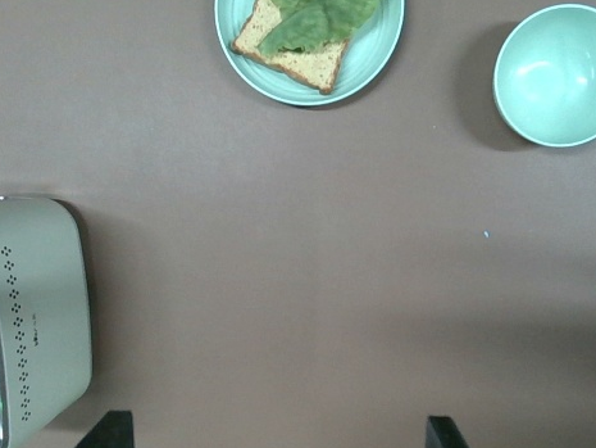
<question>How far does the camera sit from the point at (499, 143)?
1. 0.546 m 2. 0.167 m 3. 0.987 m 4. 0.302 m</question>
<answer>1</answer>
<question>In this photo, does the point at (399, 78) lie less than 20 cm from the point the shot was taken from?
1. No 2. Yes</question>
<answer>1</answer>
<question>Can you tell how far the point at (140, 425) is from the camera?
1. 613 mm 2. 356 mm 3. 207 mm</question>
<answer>1</answer>
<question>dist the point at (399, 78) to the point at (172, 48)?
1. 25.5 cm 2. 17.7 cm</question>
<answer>1</answer>
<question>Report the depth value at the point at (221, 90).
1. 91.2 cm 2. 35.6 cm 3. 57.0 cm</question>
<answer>3</answer>
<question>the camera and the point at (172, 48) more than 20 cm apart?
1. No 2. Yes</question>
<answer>2</answer>
